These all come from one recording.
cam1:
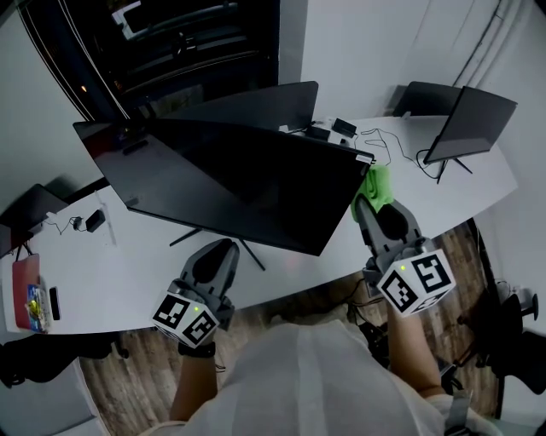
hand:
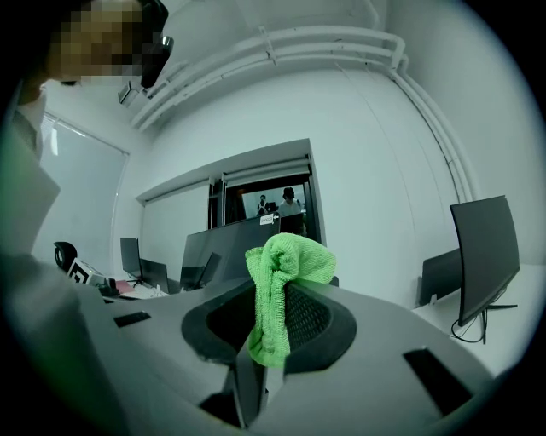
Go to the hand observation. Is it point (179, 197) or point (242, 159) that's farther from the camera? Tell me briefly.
Point (179, 197) is further away.
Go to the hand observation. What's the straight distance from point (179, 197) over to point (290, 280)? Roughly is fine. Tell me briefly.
145 cm or so.
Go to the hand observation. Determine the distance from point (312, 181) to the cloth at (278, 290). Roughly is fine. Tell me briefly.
The distance is about 94 cm.
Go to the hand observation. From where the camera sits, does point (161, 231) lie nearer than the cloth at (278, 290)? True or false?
False.
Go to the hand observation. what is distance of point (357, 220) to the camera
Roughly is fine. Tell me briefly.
Point (357, 220) sits about 58 cm away.
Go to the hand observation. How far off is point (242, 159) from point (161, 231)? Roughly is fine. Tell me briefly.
approx 120 cm
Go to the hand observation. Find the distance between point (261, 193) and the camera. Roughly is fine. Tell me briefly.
The depth is 115 cm.
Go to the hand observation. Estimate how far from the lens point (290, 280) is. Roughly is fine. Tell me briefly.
Roughly 9 cm from the viewpoint.
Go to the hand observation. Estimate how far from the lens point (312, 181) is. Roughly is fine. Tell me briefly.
Roughly 93 cm from the viewpoint.
